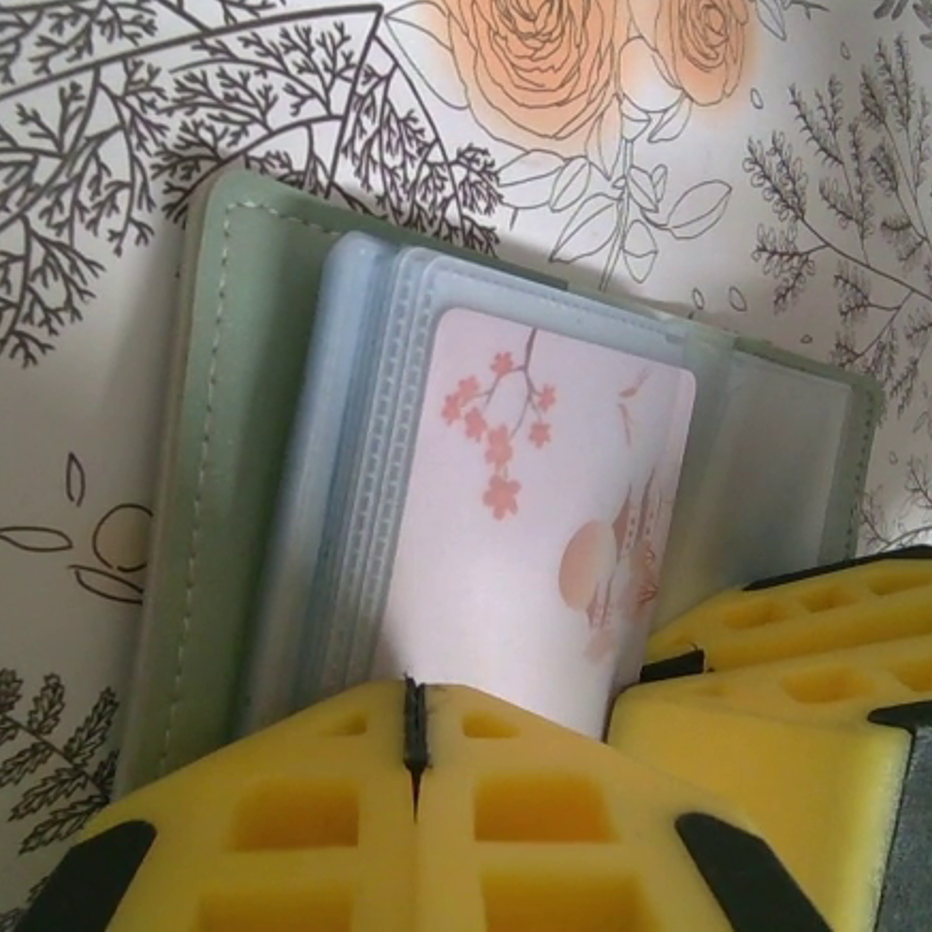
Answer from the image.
Q: Moving forward 4 cm along where it's aimed, does the hand stay short of the pale pink blossom-printed credit card at (549, 442)?
A: No
Q: How far sideways must you move the gripper to be aligned with the pale pink blossom-printed credit card at (549, 442)? (in centimetres)
A: 1.7 right
